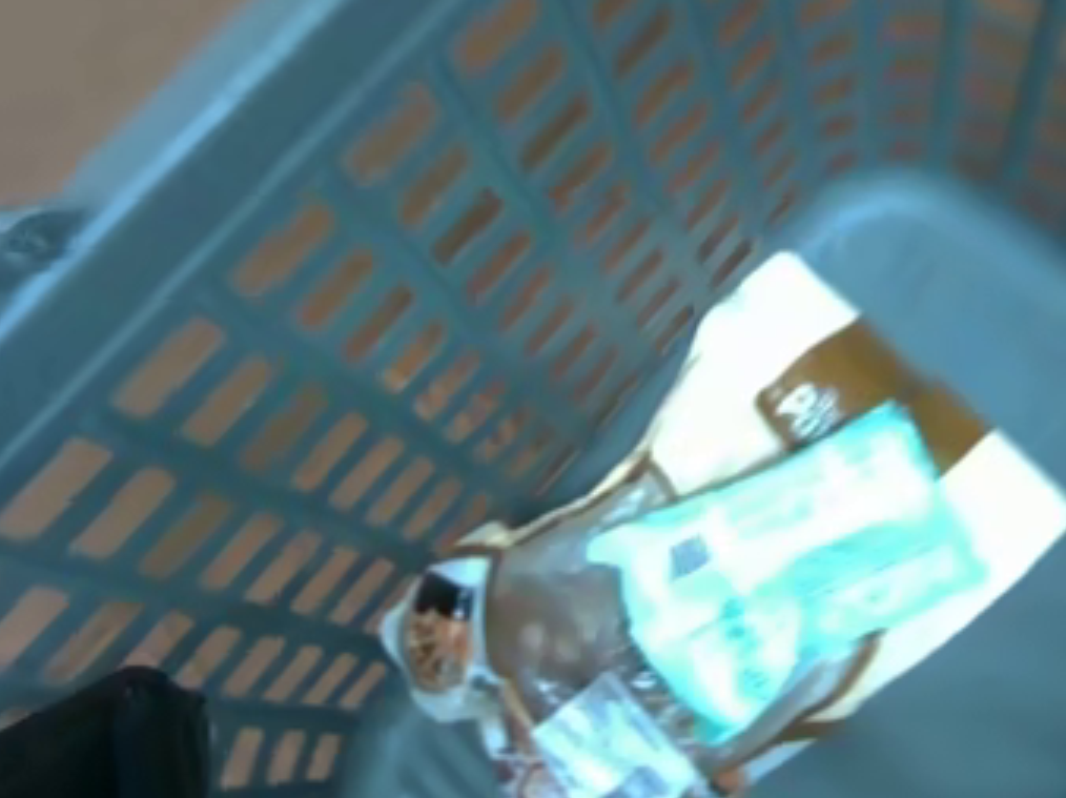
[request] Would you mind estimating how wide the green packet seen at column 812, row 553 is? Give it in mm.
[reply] 70
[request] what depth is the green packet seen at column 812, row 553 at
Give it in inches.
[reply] 13.9
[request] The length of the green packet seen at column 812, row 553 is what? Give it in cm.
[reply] 11.9
